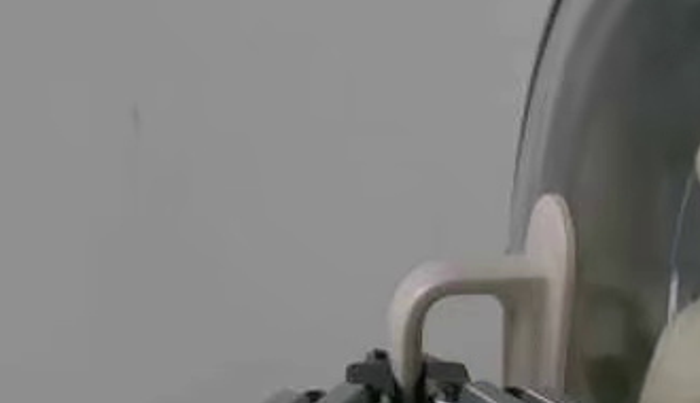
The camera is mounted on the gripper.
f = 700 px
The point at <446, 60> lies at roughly 52 centimeters from the camera.
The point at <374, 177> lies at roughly 52 centimeters from the camera.
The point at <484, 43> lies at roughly 52 centimeters from the camera.
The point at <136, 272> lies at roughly 51 centimeters from the camera.
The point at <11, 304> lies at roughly 51 centimeters from the camera.
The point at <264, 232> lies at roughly 51 centimeters from the camera.
